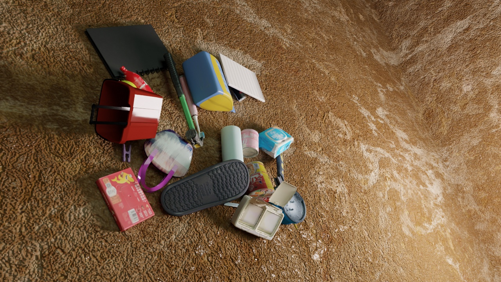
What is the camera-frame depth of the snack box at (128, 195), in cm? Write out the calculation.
Edge pixels: (112, 173), (138, 223)
Real size across the view ≈ 13.3 cm
Size in the image = √((138 − 112)² + (223 − 173)²) = 56 px
Focal length ≈ 360 px
Depth = focal length × real size ÷ size in the image = 360 × 13.3 ÷ 56 = 85.5 cm
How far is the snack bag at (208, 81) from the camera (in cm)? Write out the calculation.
Edge pixels: (200, 51), (222, 111)
Real size across the view ≈ 21.1 cm
Size in the image = √((222 − 200)² + (111 − 51)²) = 64 px
Depth = focal length × real size ÷ size in the image = 360 × 21.1 ÷ 64 = 118.7 cm
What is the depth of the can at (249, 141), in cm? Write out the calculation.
Edge pixels: (249, 128), (249, 157)
Real size across the view ≈ 9.6 cm
Size in the image = 157 − 128 = 29 px
Depth = focal length × real size ÷ size in the image = 360 × 9.6 ÷ 29 = 119.2 cm
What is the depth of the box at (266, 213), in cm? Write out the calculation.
Edge pixels: (283, 181), (258, 236)
Real size across the view ≈ 17.3 cm
Size in the image = √((283 − 258)² + (236 − 181)²) = 60 px
Depth = focal length × real size ÷ size in the image = 360 × 17.3 ÷ 60 = 103.8 cm
